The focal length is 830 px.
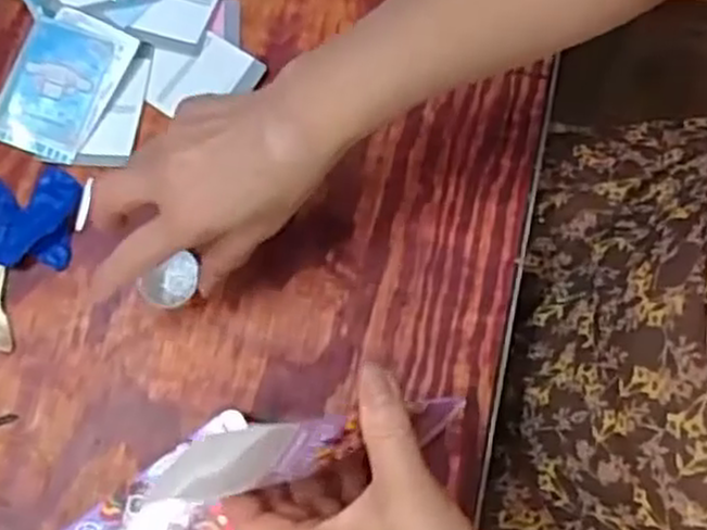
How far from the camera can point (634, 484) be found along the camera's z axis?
42.7 cm

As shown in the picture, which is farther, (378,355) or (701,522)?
(378,355)

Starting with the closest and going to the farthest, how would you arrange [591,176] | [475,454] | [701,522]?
[701,522]
[475,454]
[591,176]

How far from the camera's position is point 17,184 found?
55.0 centimetres

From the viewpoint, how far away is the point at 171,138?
1.405ft

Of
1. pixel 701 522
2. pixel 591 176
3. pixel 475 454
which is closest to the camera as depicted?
pixel 701 522

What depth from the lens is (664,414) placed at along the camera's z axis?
0.403m

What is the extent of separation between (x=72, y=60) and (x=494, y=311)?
0.324 metres

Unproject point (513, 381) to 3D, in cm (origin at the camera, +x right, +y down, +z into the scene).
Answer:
(10.4, 7.3, 53.7)

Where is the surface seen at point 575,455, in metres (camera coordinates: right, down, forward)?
(0.126, 0.106, 0.474)

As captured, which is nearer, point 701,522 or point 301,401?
point 701,522

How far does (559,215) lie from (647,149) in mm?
76

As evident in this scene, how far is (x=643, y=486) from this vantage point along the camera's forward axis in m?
0.419

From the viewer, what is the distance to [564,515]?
19.21 inches

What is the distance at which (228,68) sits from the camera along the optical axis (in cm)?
55.1

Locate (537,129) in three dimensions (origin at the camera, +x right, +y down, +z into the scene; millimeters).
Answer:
(120, -88, 527)

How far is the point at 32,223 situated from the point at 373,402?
275mm

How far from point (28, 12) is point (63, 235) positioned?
17.1 cm

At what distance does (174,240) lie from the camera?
426 millimetres

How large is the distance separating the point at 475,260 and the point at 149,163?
0.206 metres

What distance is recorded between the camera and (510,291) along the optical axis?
1.657 feet

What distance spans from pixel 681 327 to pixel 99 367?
334mm
